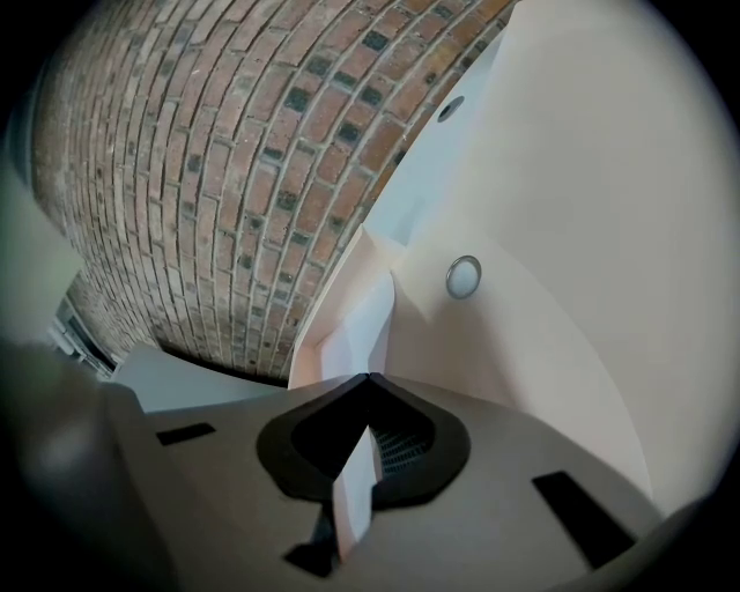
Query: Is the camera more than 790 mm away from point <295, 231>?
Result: no
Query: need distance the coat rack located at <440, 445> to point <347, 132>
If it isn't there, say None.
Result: None
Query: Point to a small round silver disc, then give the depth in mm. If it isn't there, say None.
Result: <463, 278>, 109 mm
